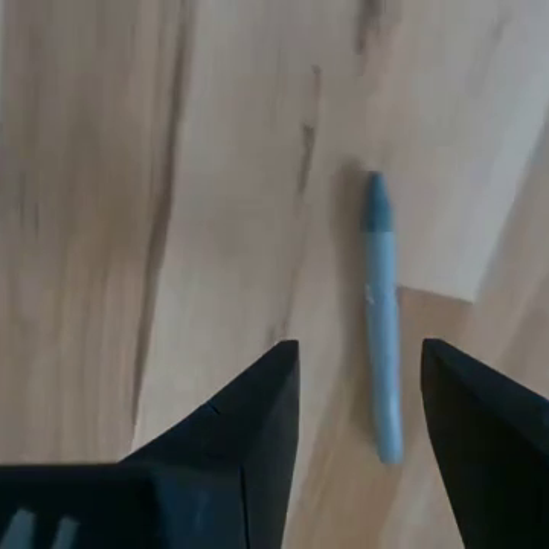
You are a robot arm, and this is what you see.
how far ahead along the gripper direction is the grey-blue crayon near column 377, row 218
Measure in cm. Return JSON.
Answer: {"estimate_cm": 3.3}
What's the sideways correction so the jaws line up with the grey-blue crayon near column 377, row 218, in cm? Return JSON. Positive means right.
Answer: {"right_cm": 0.4}
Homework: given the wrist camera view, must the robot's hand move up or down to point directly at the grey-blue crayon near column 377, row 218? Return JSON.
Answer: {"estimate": "up"}
